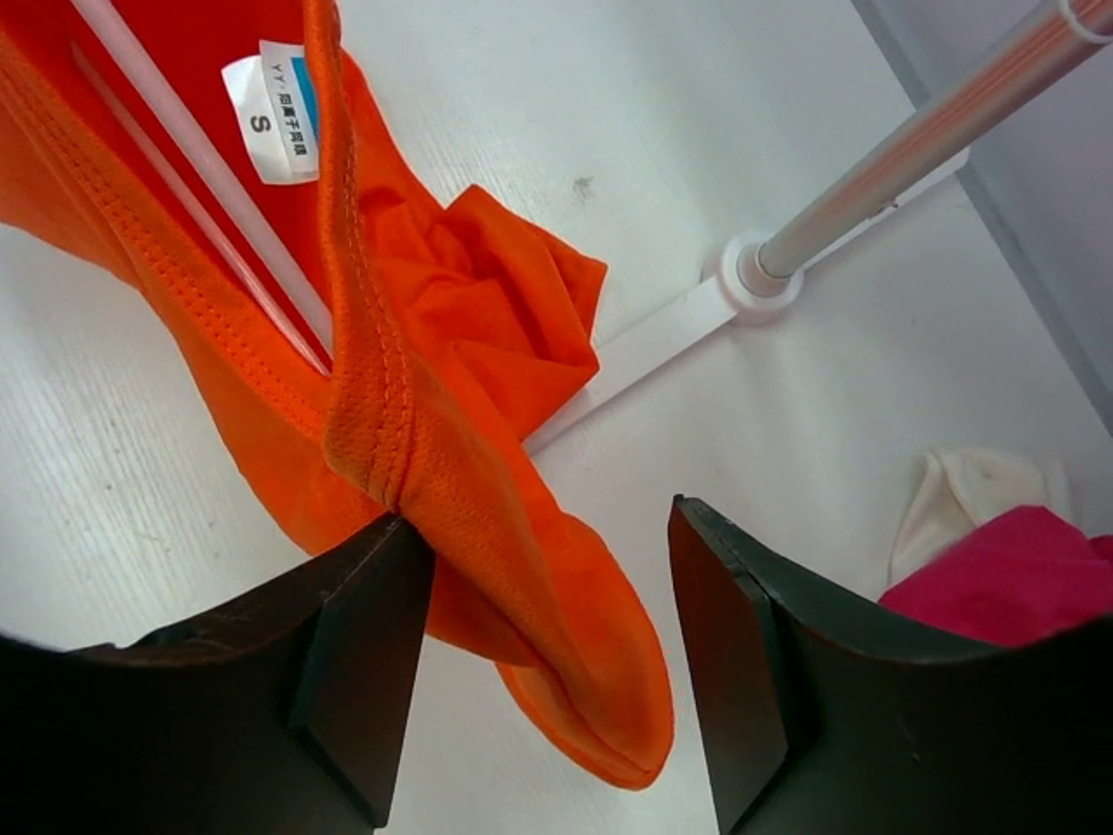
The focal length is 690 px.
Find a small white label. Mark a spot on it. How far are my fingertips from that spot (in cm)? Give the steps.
Where the fingertips would meet: pixel (550, 510), depth ≈ 14.9 cm
Small white label: pixel (268, 86), depth ≈ 12.8 cm
Forward = object depth - fingertip depth = 12.8 - 14.9 = -2.1 cm
Right of the fingertips ≈ -5.3 cm
Down from the fingertips ≈ -8.3 cm
Straight-line distance = √(forward² + right² + down²) = √((-2.1)² + (-5.3)² + (-8.3)²) = 10.1 cm
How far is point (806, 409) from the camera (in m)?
0.443
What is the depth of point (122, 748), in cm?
4.8
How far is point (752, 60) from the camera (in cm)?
48.4
